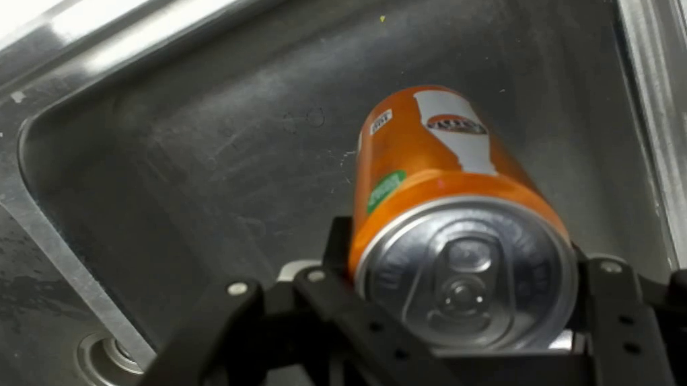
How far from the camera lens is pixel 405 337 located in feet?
0.30

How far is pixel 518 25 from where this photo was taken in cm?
34.2

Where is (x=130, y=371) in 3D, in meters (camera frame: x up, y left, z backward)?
(-0.208, 0.248, -0.574)

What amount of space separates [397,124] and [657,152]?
0.534ft

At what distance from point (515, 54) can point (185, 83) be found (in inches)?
9.77

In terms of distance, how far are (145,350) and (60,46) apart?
0.668 ft

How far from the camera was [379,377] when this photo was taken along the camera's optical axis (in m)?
0.08

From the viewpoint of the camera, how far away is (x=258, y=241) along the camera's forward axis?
0.45 meters

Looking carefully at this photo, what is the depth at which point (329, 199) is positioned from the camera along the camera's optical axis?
0.42 meters

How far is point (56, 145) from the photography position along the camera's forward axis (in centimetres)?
31.3

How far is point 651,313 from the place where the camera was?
0.10m

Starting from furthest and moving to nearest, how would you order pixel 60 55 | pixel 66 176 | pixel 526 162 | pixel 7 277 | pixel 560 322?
pixel 7 277 > pixel 526 162 > pixel 66 176 > pixel 60 55 > pixel 560 322

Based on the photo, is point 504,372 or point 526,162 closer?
point 504,372

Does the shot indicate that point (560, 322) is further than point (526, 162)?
No

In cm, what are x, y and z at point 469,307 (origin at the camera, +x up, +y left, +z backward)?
(-3.0, -3.3, -13.0)

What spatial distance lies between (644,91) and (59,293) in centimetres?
55.0

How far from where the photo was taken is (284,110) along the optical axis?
0.39 meters

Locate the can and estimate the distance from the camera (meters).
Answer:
[443,146], 0.141 meters
